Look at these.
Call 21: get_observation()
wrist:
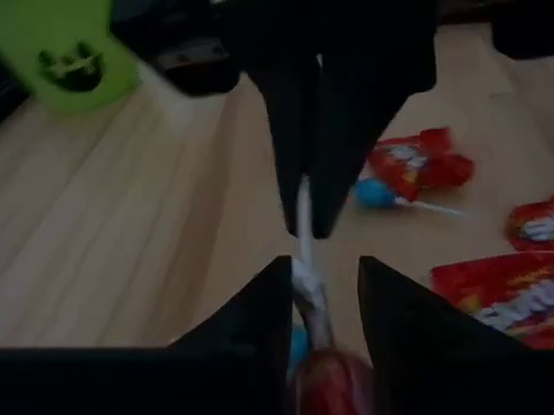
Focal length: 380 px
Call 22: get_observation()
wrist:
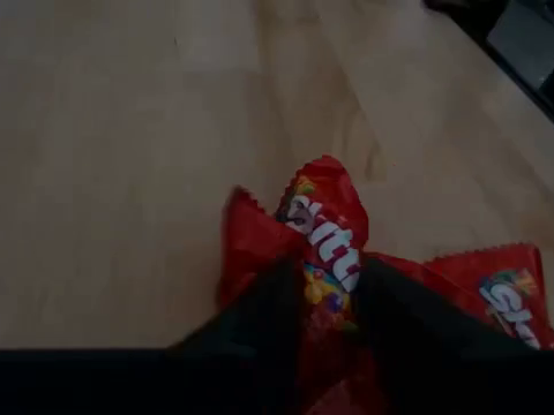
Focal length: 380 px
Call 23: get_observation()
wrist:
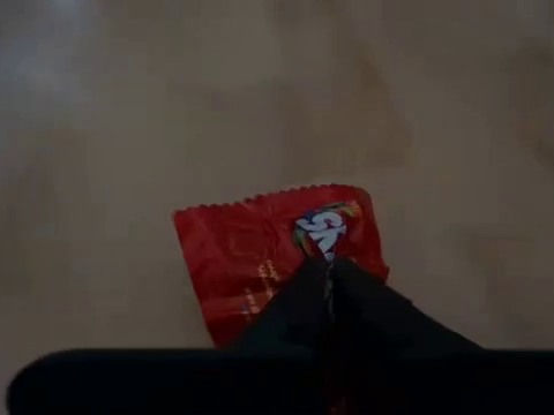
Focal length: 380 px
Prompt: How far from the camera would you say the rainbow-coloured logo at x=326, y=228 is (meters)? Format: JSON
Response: {"value_m": 0.117}

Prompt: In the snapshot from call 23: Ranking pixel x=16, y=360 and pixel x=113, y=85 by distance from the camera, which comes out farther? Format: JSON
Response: {"value": "pixel x=113, y=85"}

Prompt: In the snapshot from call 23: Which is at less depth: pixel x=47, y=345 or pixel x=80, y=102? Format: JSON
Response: {"value": "pixel x=47, y=345"}

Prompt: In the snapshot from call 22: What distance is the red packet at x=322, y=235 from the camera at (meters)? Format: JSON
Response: {"value_m": 0.105}

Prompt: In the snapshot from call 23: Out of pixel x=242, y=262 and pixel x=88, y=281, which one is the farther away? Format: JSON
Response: {"value": "pixel x=88, y=281"}

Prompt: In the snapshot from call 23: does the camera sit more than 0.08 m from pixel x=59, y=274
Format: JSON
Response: {"value": true}

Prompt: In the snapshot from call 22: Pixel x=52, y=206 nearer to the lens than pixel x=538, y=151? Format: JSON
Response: {"value": true}

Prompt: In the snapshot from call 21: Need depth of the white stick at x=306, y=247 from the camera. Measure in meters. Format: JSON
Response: {"value_m": 0.113}

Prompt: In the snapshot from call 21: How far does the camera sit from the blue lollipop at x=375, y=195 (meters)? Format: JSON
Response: {"value_m": 0.249}

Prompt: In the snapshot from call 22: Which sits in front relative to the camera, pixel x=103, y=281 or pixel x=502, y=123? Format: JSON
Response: {"value": "pixel x=103, y=281"}

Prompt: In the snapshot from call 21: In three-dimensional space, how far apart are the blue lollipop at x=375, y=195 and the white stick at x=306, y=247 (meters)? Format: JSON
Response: {"value_m": 0.150}

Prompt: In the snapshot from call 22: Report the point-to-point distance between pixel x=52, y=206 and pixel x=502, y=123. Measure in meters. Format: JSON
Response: {"value_m": 0.243}

